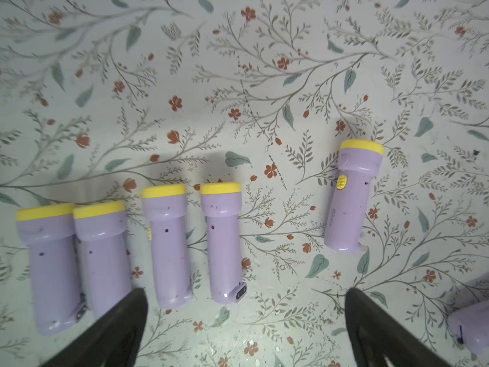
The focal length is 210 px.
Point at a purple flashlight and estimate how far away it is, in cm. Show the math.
Position in the image: (359, 154)
Edges: (339, 250), (364, 140)
Apparent size = sqrt((364 - 339)**2 + (250 - 140)**2) = 113 px
Real size ~ 11.5 cm
Depth = focal length * real size / apparent size = 210 * 11.5 / 113 = 21.4 cm
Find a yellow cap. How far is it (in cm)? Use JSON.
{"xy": [90, 211], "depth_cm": 19.6}
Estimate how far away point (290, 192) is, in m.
0.251
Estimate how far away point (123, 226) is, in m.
0.219
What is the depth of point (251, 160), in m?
0.250
